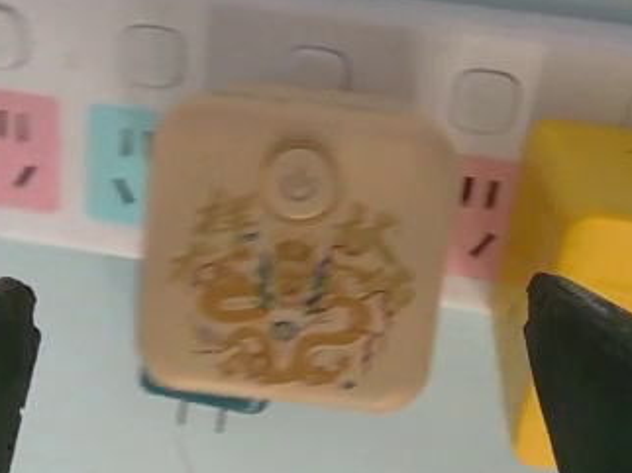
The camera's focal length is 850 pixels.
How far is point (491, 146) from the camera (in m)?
0.21
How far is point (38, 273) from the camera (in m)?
0.28
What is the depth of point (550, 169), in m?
0.18
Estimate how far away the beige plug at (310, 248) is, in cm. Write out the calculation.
True span ≈ 5.6 cm
Edges: (143, 231), (445, 263)
Apparent span = √((445 − 143)² + (263 − 231)²) = 304 px
Distance = focal length × true span ÷ apparent span = 850 × 5.6 ÷ 304 = 15.7 cm
